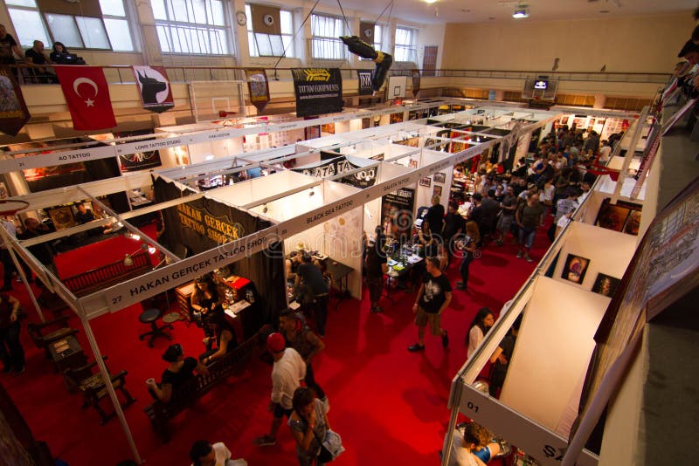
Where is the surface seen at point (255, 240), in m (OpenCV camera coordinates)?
(-1.00, 0.08, 3.66)

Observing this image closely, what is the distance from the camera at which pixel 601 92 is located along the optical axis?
14539 mm

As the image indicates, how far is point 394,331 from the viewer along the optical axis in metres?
5.12

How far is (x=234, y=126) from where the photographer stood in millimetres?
9055

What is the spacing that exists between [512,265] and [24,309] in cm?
861

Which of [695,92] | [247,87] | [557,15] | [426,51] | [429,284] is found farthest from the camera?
[426,51]

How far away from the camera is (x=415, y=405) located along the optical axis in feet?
13.1

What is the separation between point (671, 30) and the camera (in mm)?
14359

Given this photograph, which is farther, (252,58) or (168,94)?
(252,58)

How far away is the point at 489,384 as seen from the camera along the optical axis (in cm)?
367

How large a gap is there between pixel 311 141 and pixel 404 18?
43.7 ft

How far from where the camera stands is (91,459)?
3.42 m

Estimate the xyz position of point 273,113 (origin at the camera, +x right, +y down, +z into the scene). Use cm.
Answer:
(-274, -427, 1230)

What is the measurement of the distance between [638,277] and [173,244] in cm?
677

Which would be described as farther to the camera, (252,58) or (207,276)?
(252,58)

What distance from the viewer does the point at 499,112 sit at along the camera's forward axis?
13.0 metres

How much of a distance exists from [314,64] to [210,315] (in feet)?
41.4

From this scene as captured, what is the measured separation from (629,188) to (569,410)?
4365 mm

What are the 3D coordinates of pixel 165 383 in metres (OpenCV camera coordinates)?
(-1.83, 1.50, 3.42)

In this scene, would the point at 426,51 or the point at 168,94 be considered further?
the point at 426,51

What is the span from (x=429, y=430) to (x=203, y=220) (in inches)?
164

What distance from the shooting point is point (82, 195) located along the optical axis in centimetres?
468

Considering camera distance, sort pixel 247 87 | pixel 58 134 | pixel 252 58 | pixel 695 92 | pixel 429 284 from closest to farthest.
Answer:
1. pixel 695 92
2. pixel 429 284
3. pixel 58 134
4. pixel 247 87
5. pixel 252 58
